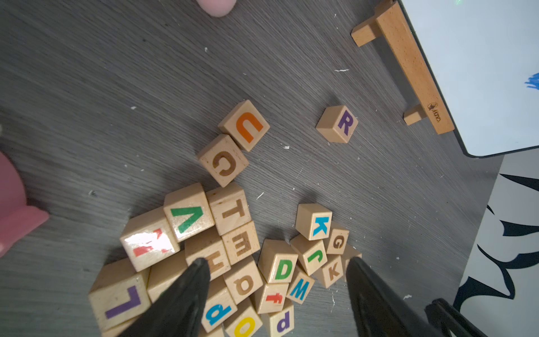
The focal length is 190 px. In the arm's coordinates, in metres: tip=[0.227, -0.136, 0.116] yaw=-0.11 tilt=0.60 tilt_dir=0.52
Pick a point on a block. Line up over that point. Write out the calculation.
Block: pixel (118, 298)
Spot straight below the gripper: (231, 216)
Error right in the image ≈ -0.079 m
Error up in the image ≈ -0.039 m
Image right, in the arm's axes = (cos(yaw), sin(yaw)) = (cos(-0.11), sin(-0.11)) = (0.994, -0.110)
Image up, in the arm's axes = (-sin(yaw), cos(yaw)) = (0.110, 0.994)
Move = error right × image right + error up × image up = -0.079 × (0.994, -0.110) + (-0.039) × (0.110, 0.994) = (-0.083, -0.030) m
Target = tip + move = (0.227, -0.136) + (-0.083, -0.030) = (0.144, -0.166) m
Distance to move = √((-0.083)² + (-0.030)²) = 0.088 m
Lined up already (within 0.02 m)? 0.088 ≥ 0.02, so no
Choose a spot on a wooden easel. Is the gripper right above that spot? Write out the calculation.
Wooden easel: pixel (388, 24)
Spot straight below the gripper: (231, 216)
Error right in the image ≈ 0.158 m
Error up in the image ≈ 0.167 m
Image right, in the arm's axes = (cos(yaw), sin(yaw)) = (cos(-0.11), sin(-0.11)) = (0.994, -0.110)
Image up, in the arm's axes = (-sin(yaw), cos(yaw)) = (0.110, 0.994)
Move = error right × image right + error up × image up = 0.158 × (0.994, -0.110) + 0.167 × (0.110, 0.994) = (0.175, 0.149) m
Target = tip + move = (0.227, -0.136) + (0.175, 0.149) = (0.402, 0.013) m
Distance to move = √(0.175² + 0.149²) = 0.230 m
Lined up (within 0.02 m)? 0.230 ≥ 0.02, so no
